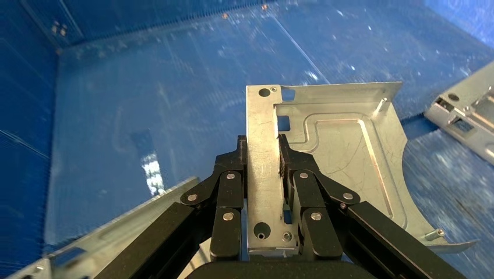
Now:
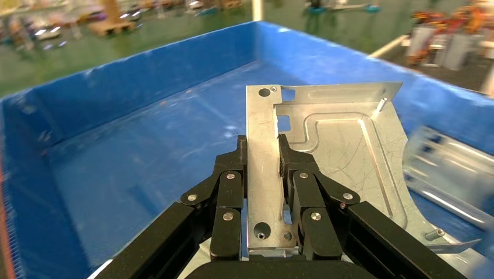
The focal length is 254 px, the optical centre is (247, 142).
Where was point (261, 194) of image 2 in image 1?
moved
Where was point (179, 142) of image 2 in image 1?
[226, 80]
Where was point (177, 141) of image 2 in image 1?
[224, 78]
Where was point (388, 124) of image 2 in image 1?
moved
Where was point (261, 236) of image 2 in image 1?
moved
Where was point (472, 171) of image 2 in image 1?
out of view
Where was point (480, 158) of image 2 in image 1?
out of view
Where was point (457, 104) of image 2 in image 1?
out of view
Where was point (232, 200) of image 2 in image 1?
on the gripper
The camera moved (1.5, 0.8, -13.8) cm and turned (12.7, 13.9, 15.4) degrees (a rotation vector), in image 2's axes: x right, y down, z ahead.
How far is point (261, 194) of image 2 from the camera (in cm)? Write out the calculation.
Same point in image 1: it moved, so can't triangulate
Estimated depth ≈ 14.2 cm
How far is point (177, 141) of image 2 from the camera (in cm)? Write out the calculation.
Same point in image 1: (224, 78)
Lens distortion: small
Without the rotation = (224, 78) rotated by (-12.7, -13.9, -15.4) degrees = (152, 150)
Shift in x = 152 - 177 = -25 px
Pixels from centre = 152 - 247 = -95 px
Depth = (focal length × move right - pixels from centre × move ahead) / shift = (254 × 1.5 - (-95) × (-13.8)) / (-25) = (381 - 1311) / (-25) = -930 / (-25) = 37.2 cm
